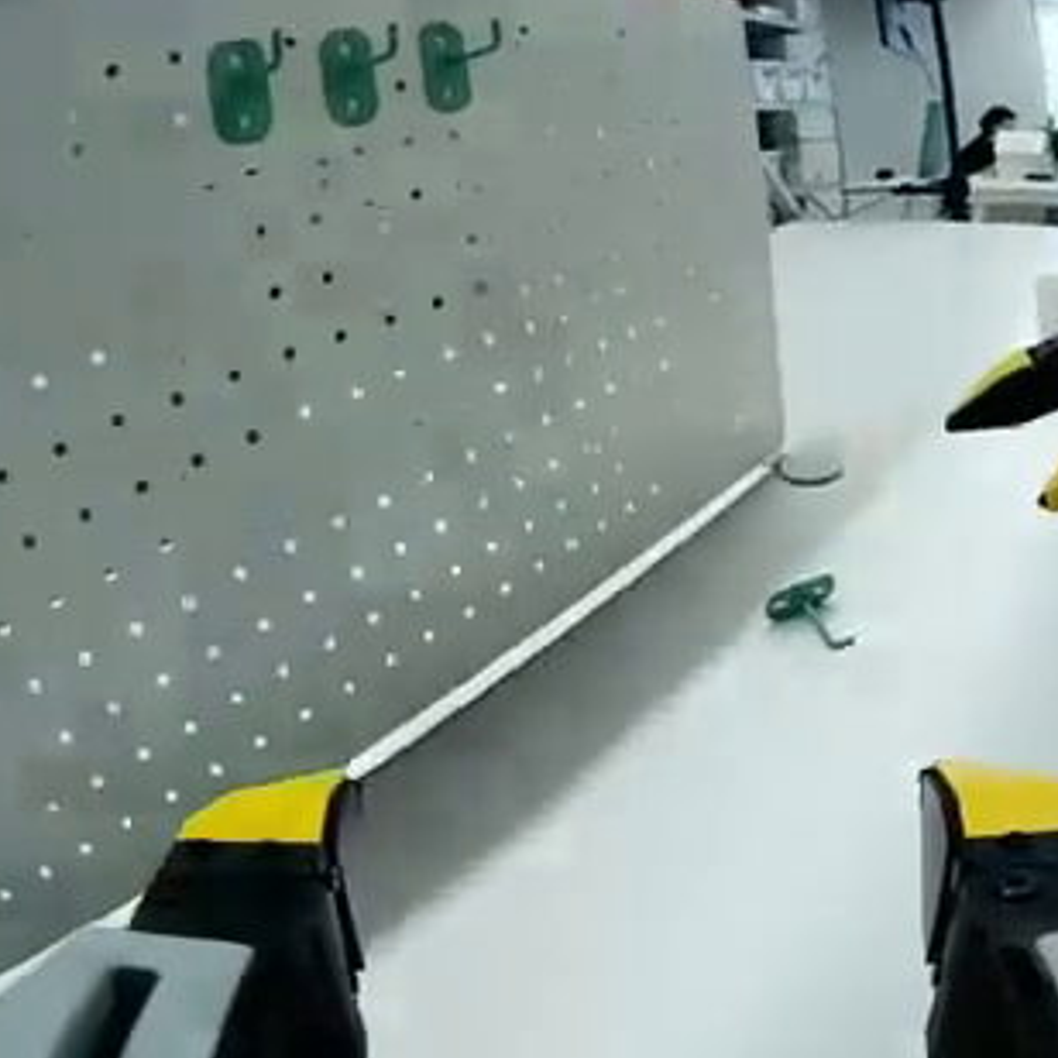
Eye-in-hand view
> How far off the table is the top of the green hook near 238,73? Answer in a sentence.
It reaches 33.3 cm.
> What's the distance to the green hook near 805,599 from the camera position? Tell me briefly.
Around 39.6 cm.
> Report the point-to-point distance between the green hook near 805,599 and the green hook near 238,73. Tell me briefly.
Roughly 38.2 cm in a straight line.
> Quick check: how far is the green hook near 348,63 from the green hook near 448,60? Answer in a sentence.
It's about 5.4 cm.
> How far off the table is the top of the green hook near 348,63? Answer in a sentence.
It reaches 33.1 cm.
